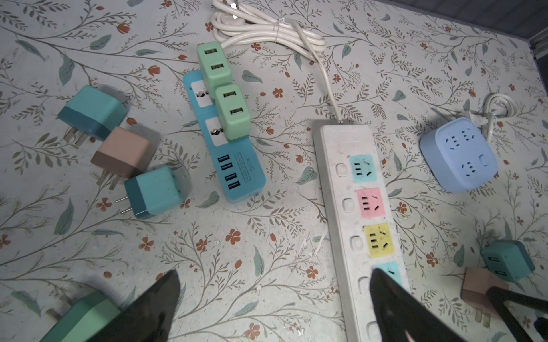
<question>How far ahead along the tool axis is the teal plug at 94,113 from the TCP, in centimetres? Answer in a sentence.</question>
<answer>Ignoring sideways offset, the teal plug at 94,113 is ahead of the fingertips along the gripper's axis by 15.3 cm.</answer>
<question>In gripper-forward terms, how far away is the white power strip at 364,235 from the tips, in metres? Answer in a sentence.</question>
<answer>Measured along the approach axis, the fingertips are short of the white power strip at 364,235 by 0.110 m.</answer>
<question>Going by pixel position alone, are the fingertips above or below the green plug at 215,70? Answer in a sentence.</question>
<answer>In the shot, the fingertips are below the green plug at 215,70.</answer>
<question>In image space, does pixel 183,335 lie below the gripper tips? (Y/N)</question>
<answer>Y.</answer>
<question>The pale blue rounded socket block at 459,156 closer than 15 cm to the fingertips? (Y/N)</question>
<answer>N.</answer>
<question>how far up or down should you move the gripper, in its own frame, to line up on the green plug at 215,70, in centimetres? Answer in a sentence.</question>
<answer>In the end effector's frame, the vertical correction needed to align with the green plug at 215,70 is 8.5 cm up.</answer>
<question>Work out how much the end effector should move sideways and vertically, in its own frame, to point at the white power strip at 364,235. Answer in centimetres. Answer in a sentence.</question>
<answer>To center the white power strip at 364,235 on the tool axis, the gripper moves 10.9 cm to the right and 8.0 cm down.</answer>
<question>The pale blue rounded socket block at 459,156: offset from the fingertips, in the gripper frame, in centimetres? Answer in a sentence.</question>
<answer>In the end effector's own frame, reaching the pale blue rounded socket block at 459,156 takes a move of 28.2 cm to the right, 2.3 cm down and 20.3 cm forward.</answer>
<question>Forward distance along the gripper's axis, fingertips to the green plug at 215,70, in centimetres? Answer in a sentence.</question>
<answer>Along the tool axis, the green plug at 215,70 sits beyond the tool tip by 15.5 cm.</answer>
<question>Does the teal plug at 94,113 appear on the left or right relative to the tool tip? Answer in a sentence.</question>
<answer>To reach the teal plug at 94,113, the hand has to go left.</answer>
